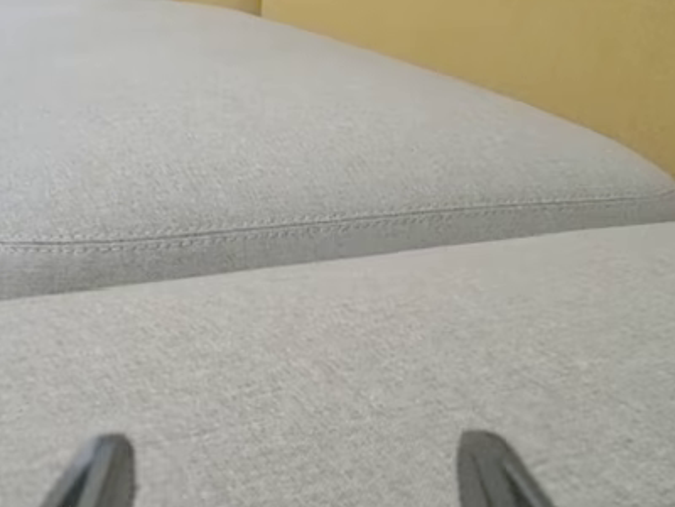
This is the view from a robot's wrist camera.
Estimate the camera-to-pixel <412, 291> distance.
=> Around 11 inches.
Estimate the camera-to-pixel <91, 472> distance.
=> Around 4 inches.
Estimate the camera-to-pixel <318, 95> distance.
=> Around 26 inches.
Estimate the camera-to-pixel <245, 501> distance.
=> Around 6 inches.
